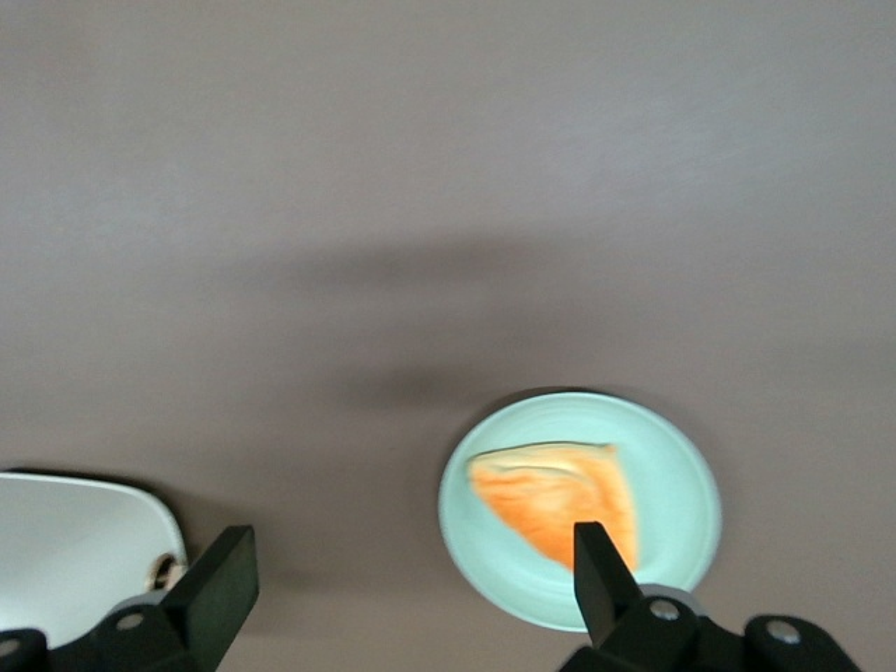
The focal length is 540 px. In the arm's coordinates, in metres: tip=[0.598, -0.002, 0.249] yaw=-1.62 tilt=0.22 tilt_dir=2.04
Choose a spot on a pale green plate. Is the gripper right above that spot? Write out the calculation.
Pale green plate: at (669, 479)
Going straight down, the gripper lands at: (508, 327)
Offset right in the picture ≈ 0.119 m
Offset up in the picture ≈ -0.110 m
Picture right, in the arm's axes = (cos(yaw), sin(yaw)) = (cos(-1.62), sin(-1.62)) = (-0.049, -0.999)
Picture up, in the arm's axes = (-sin(yaw), cos(yaw)) = (0.999, -0.049)
Move = offset right * picture right + offset up * picture up = 0.119 * (-0.049, -0.999) + (-0.110) * (0.999, -0.049) = (-0.116, -0.113) m
Goal = tip + move = (0.598, -0.002) + (-0.116, -0.113) = (0.482, -0.115) m
Length of the move = sqrt((-0.116)^2 + (-0.113)^2) = 0.162 m
Lined up (within 0.02 m)? 0.162 >= 0.02, so no
